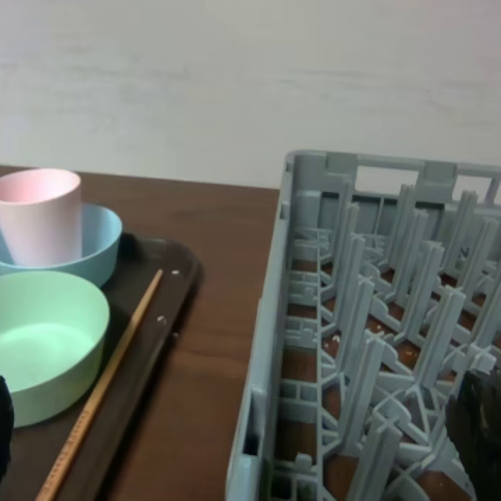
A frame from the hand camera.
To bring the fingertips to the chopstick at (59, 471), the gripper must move 92 millimeters left, 144 millimeters down and 103 millimeters forward.
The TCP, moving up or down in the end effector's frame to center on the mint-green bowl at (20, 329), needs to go 125 millimeters down.
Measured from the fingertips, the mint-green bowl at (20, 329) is 290 millimeters away.
